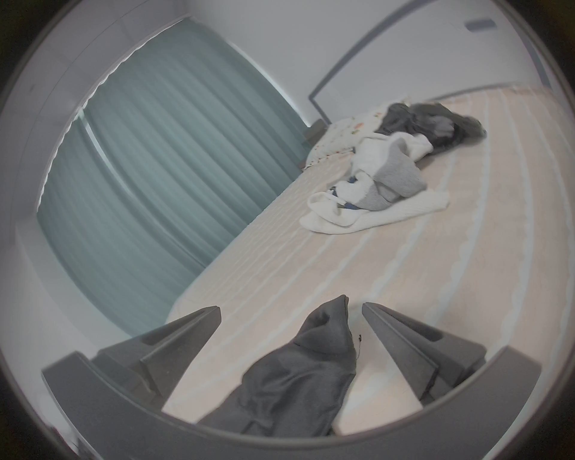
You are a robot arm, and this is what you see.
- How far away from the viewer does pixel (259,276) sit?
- I'd say 41.4 centimeters.
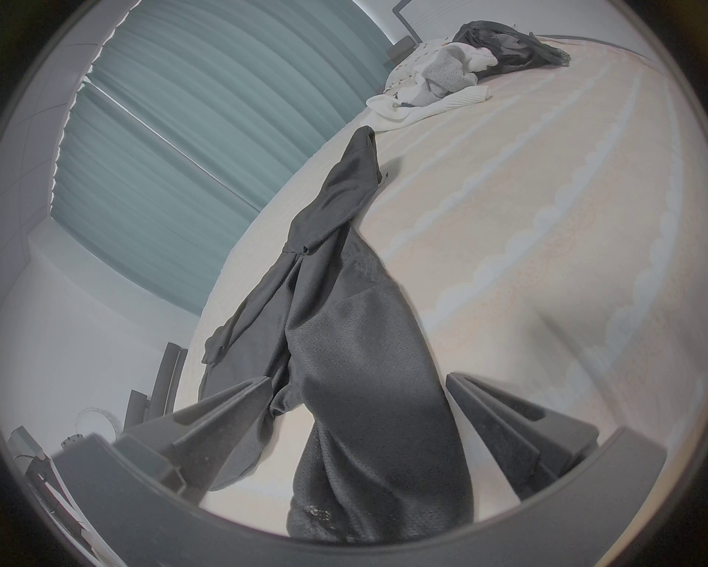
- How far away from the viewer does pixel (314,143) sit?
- I'd say 123.3 centimeters.
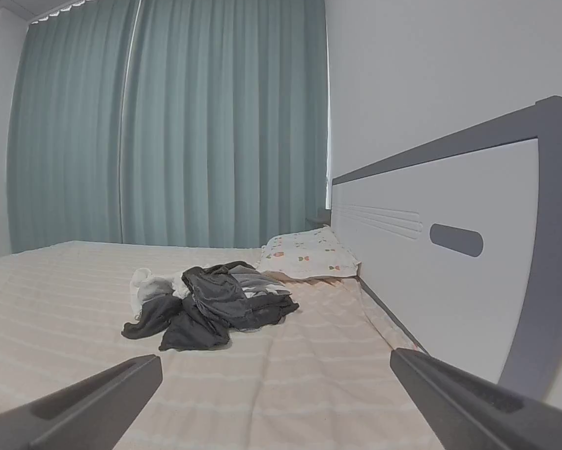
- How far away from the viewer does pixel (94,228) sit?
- I'd say 196.7 centimeters.
